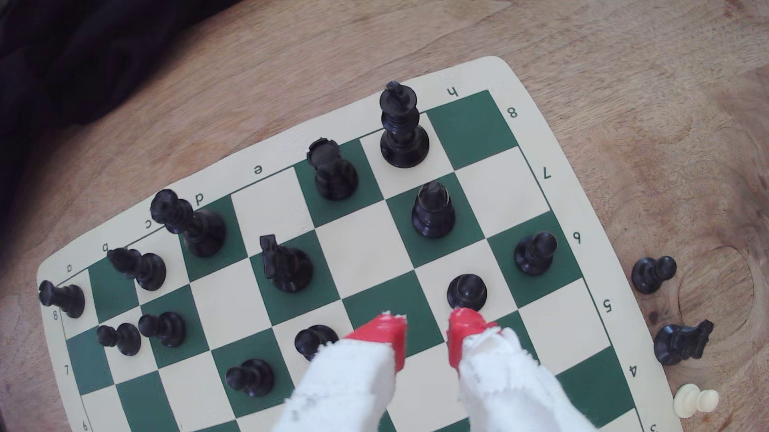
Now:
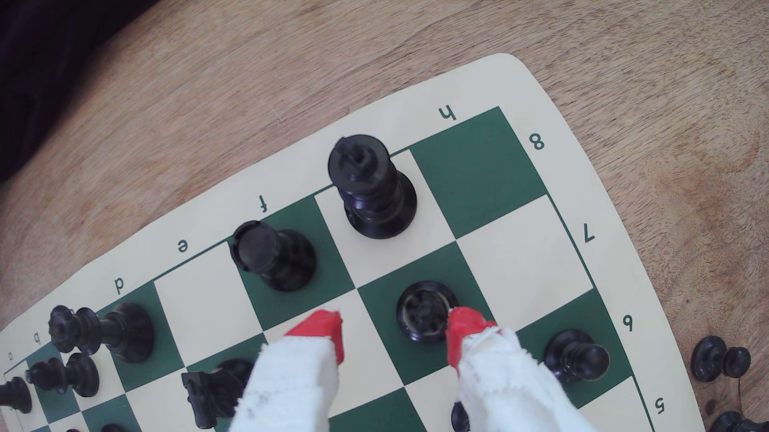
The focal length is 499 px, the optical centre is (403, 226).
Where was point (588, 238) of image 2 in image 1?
[546, 176]
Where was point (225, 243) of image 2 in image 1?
[292, 167]
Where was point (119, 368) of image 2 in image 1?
[188, 262]
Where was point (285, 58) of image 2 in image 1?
[341, 50]
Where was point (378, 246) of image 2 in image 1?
[401, 172]
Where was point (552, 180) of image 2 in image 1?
[522, 137]
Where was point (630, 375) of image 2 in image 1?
[580, 276]
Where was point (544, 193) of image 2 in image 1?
[516, 145]
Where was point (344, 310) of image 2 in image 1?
[374, 213]
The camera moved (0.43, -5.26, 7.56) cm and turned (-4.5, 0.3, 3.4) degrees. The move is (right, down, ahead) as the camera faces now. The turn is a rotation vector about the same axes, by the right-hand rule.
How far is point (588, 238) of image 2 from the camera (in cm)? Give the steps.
Match in image 1: (546, 176)
Lens distortion: too large to triangulate
Depth by eye ≈ 16.5 cm
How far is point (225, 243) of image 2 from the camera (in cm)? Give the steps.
Match in image 1: (292, 167)
Lens distortion: too large to triangulate
Depth by eye ≈ 17.3 cm
